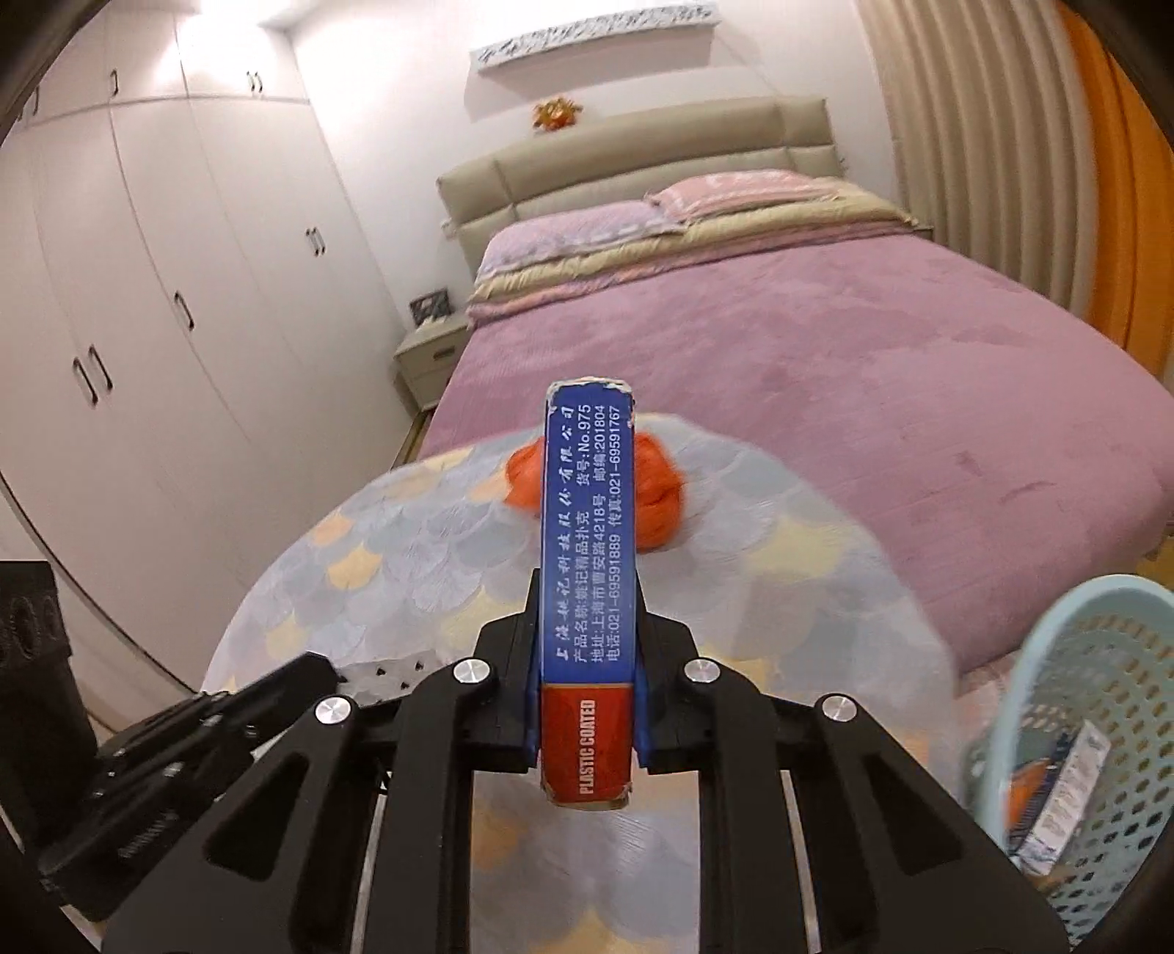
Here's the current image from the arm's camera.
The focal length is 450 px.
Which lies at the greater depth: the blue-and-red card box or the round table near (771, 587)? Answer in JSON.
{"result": "round table"}

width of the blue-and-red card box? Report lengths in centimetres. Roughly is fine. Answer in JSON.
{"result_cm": 2}

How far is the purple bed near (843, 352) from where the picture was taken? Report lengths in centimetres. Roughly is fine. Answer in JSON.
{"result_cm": 71}

